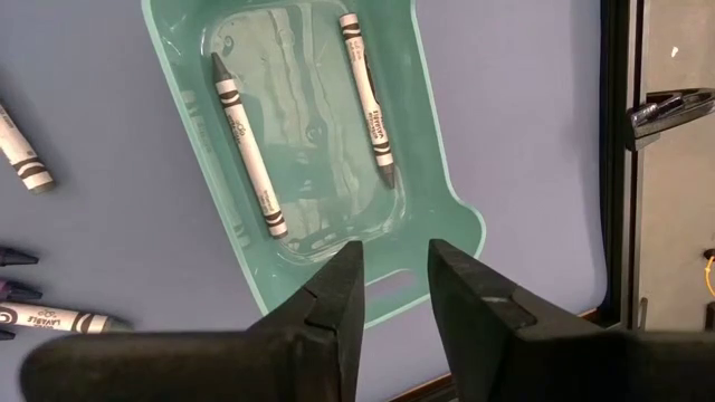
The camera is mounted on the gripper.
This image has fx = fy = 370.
lateral offset of the white crayon at column 18, row 151 from the gripper fingers in centimeters? No need to be exact. Answer: 15 cm left.
In a straight line, how far is the teal tray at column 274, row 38 from the fingertips in centimeters? No need to be exact. Answer: Roughly 13 cm.
As seen by the hand camera, should the hand move up or down to line up on the white crayon at column 18, row 151? Answer: Up.
